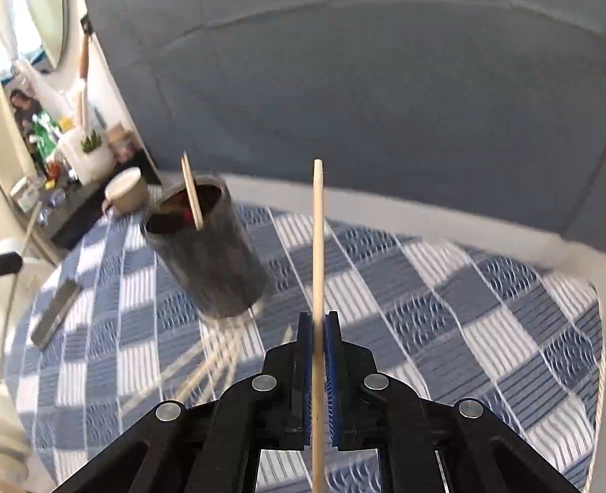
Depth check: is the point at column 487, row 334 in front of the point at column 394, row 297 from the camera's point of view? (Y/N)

Y

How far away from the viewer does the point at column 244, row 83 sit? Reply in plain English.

From the viewpoint of this photo, the point at column 244, row 83 is 43.7 centimeters away.

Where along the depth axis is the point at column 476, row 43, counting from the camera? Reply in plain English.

The camera's distance to the point at column 476, row 43 comes out to 24.4 centimeters.

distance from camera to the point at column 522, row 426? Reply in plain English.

The point at column 522, row 426 sits 22.0 centimeters from the camera.

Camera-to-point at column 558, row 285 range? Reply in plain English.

The depth of the point at column 558, row 285 is 31.1 centimeters.

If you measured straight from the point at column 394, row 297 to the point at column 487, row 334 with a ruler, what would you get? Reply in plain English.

The segment joining the point at column 394, row 297 and the point at column 487, row 334 has a length of 12.7 centimeters.

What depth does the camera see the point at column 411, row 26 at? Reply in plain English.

The scene depth at the point at column 411, row 26 is 26.8 centimeters.

